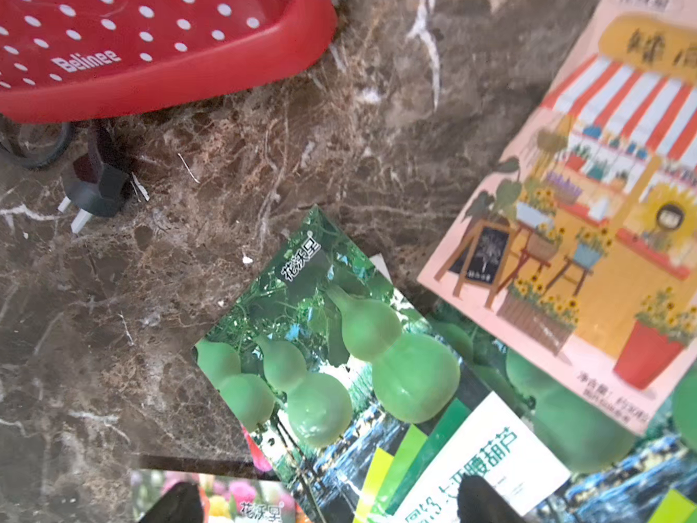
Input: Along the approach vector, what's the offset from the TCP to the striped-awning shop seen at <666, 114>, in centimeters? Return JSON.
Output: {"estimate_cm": 11.1}
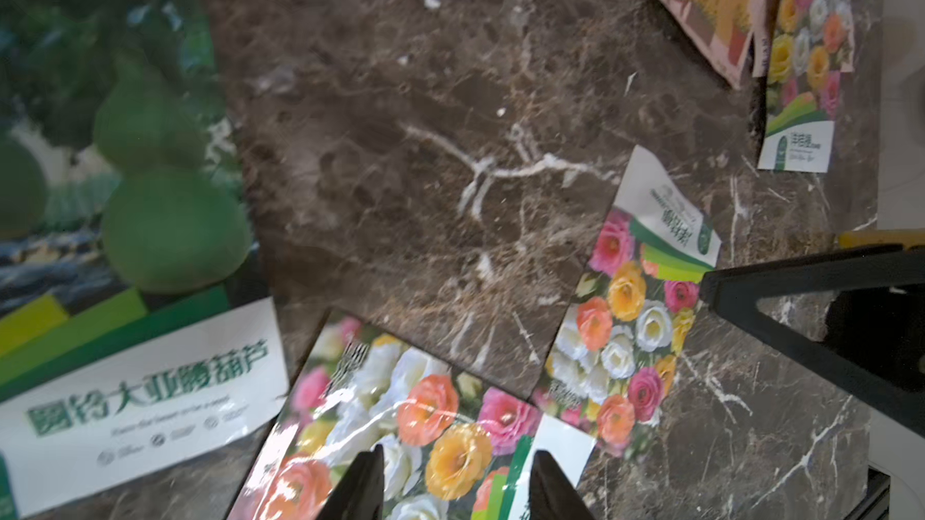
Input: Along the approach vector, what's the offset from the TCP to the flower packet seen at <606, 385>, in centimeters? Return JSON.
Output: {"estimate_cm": 10.8}
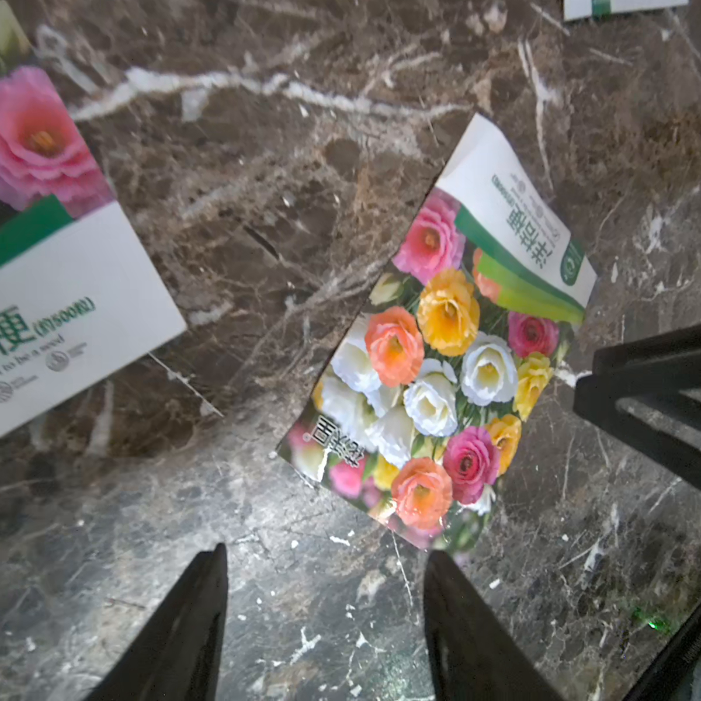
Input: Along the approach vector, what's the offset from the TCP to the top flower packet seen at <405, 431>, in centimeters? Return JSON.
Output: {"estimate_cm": 8.1}
